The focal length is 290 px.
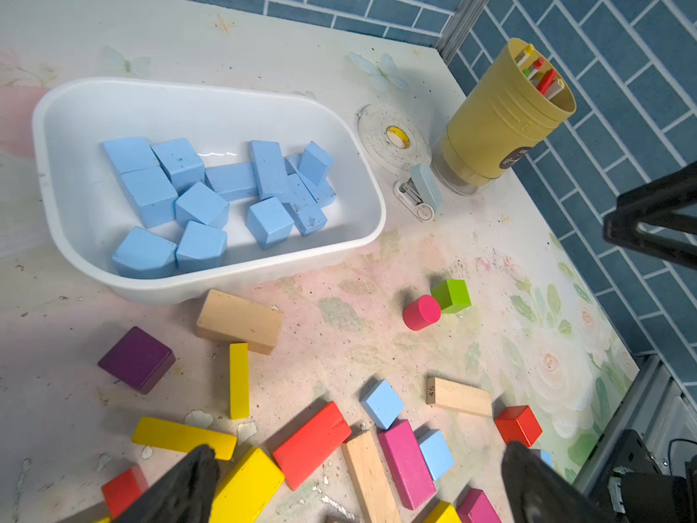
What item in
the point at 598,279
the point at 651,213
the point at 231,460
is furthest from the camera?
the point at 598,279

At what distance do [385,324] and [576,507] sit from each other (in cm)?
25.2

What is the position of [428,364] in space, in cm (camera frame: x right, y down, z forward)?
(8.7, 10.6, 31.2)

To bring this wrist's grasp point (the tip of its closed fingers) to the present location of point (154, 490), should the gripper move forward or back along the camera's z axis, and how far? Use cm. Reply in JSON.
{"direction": "back", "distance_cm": 2.1}

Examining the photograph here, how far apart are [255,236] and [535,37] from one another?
64.4 cm

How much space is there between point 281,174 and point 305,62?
0.24m

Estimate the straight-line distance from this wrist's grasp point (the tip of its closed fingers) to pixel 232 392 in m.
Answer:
0.15

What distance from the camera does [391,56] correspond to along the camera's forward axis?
1.849 ft

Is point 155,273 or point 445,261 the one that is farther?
point 445,261

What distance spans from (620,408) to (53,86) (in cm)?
78.6

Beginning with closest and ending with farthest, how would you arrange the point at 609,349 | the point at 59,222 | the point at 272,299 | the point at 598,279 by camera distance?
the point at 59,222 < the point at 272,299 < the point at 609,349 < the point at 598,279

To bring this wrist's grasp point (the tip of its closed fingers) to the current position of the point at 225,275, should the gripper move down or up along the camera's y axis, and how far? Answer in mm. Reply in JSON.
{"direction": "up", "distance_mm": 46}

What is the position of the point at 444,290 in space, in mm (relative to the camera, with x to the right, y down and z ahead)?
(110, 32, 330)

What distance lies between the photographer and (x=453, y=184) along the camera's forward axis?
456mm

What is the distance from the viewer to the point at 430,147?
487 mm

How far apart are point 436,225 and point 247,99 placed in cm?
27.3

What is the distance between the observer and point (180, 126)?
26.7cm

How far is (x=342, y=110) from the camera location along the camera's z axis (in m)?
0.44

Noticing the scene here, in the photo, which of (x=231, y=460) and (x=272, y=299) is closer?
(x=231, y=460)

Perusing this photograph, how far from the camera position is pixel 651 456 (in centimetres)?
38.2

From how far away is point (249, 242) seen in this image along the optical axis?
0.28m

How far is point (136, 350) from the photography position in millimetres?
193

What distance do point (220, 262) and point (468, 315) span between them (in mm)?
293

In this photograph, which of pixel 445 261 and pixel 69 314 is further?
pixel 445 261

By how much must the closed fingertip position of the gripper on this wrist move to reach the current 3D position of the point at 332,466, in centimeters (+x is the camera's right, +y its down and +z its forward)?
(-1.7, 10.2, 14.1)

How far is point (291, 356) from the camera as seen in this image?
256 mm

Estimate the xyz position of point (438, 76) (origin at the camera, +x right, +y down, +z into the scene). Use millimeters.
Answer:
(183, -349, 612)
